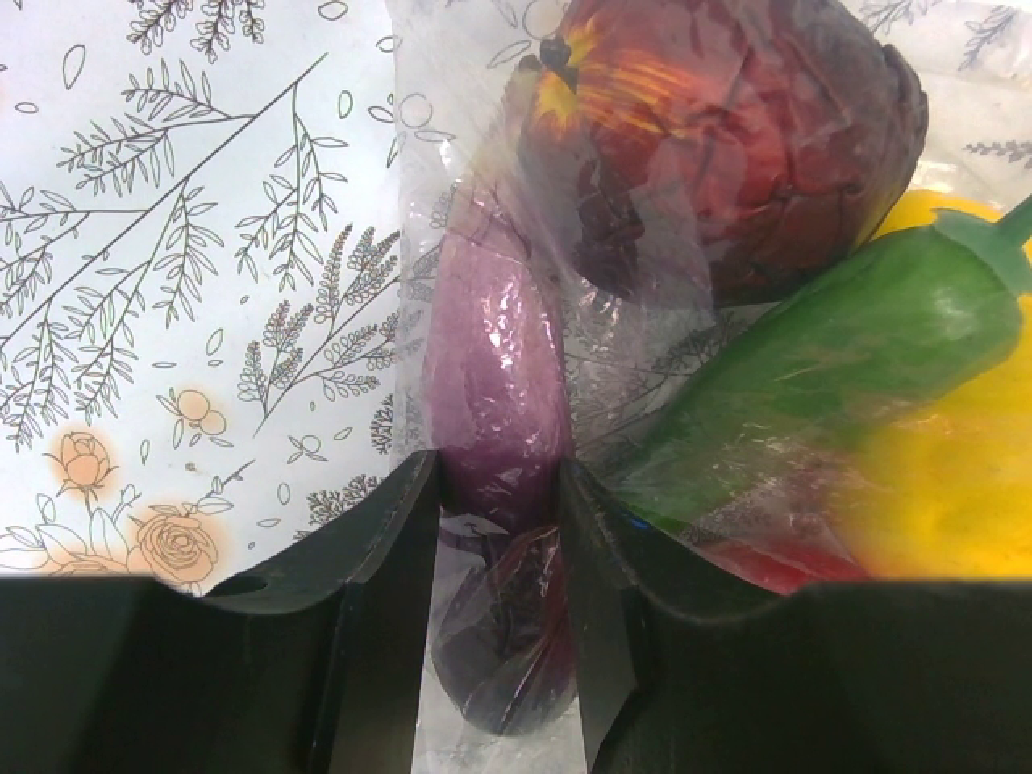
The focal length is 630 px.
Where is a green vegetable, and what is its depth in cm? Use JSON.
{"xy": [919, 313], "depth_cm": 11.4}
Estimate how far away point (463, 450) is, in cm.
14.1
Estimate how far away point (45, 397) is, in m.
0.190
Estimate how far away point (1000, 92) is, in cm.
14.2
